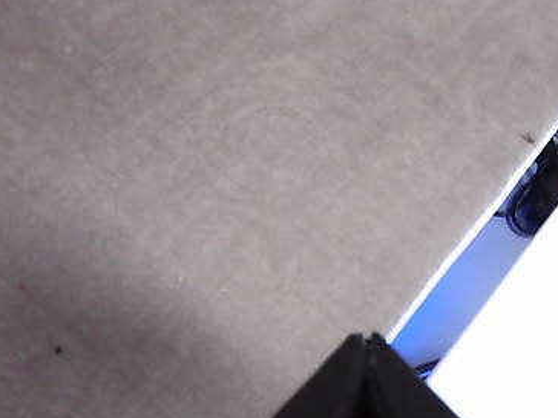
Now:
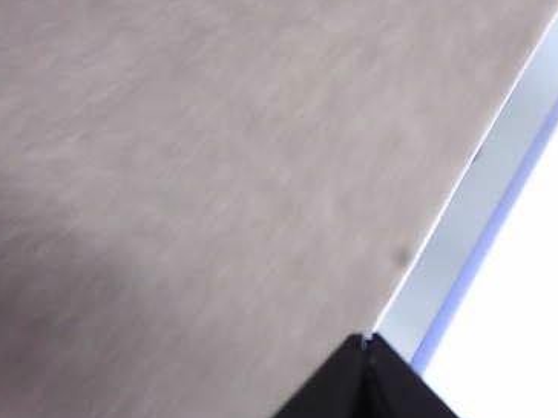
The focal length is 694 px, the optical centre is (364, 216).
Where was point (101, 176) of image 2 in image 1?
[306, 76]
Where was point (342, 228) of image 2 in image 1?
[479, 117]
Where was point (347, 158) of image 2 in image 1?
[483, 71]
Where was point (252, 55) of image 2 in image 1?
[410, 4]
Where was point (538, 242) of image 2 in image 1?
out of view
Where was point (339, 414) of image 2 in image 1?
on the gripper
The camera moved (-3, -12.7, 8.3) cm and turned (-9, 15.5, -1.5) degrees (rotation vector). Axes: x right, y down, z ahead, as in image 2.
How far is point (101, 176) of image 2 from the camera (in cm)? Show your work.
In image 1: (306, 76)
Lens distortion: small
Without the rotation = (306, 76) rotated by (9, -15.5, 1.5) degrees = (105, -60)
Disparity in y = -60 - 176 = -236 px
Pixels from centre = -60 - 216 = -276 px
Depth = (focal length * move down - pixels from centre * move ahead) / disparity = (694 * (-12.7) - (-276) * 8.3) / (-236) = (-8813.8 - (-2290.8)) / (-236) = -6523 / (-236) = 27.6 cm
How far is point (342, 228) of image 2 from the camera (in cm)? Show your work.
In image 1: (479, 117)
Lens distortion: small
Without the rotation = (479, 117) rotated by (9, -15.5, 1.5) degrees = (294, 4)
Disparity in y = 4 - 228 = -224 px
Pixels from centre = 4 - 216 = -212 px
Depth = (focal length * move down - pixels from centre * move ahead) / disparity = (694 * (-12.7) - (-212) * 8.3) / (-224) = (-8813.8 - (-1759.6)) / (-224) = -7054.2 / (-224) = 31.5 cm
